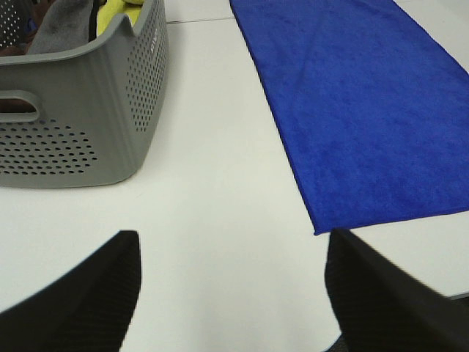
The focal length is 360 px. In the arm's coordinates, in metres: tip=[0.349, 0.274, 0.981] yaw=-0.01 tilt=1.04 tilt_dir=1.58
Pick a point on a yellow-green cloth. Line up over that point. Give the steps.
Yellow-green cloth: at (105, 14)
Where the gripper would land: below the image
Offset right in the image ≈ -0.162 m
Offset up in the image ≈ 0.380 m
Image right, in the arm's axes = (cos(yaw), sin(yaw)) = (cos(-0.01), sin(-0.01)) = (1.000, -0.010)
Image up, in the arm's axes = (-sin(yaw), cos(yaw)) = (0.010, 1.000)
Move = offset right × image right + offset up × image up = -0.162 × (1.000, -0.010) + 0.380 × (0.010, 1.000) = (-0.158, 0.382) m
Target = tip + move = (0.349, 0.274) + (-0.158, 0.382) = (0.191, 0.656) m
Length of the move = √((-0.158)² + 0.382²) = 0.413 m
Lined up before moving (within 0.02 m)? 0.413 ≥ 0.02, so no
